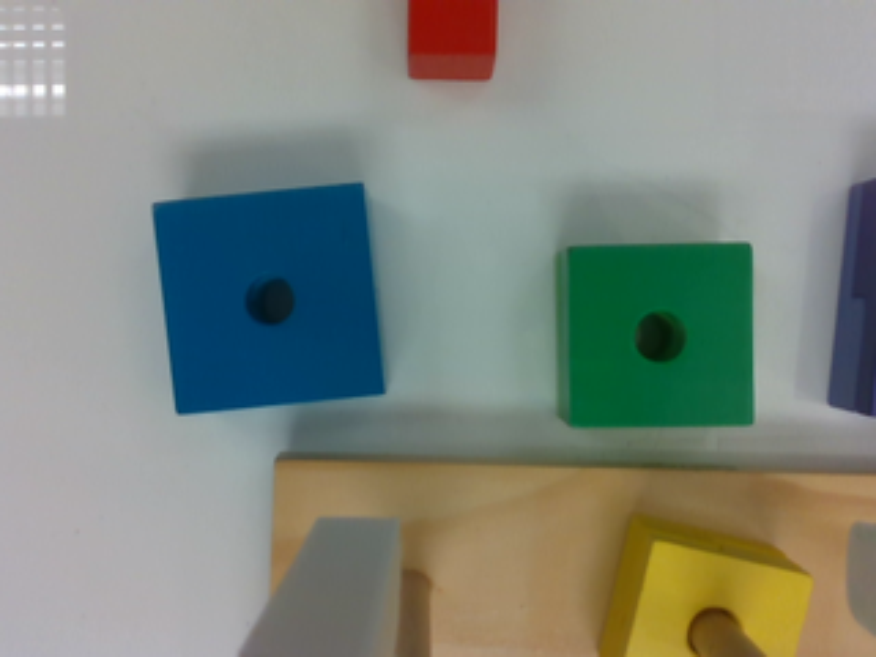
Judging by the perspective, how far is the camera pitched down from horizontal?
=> 88 degrees.
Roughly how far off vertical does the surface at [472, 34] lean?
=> 84 degrees.
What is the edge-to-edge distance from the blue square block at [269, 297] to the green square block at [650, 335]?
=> 60 millimetres.
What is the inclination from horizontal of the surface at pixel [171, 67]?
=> 0 degrees.
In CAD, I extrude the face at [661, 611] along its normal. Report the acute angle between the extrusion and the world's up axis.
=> 3 degrees.
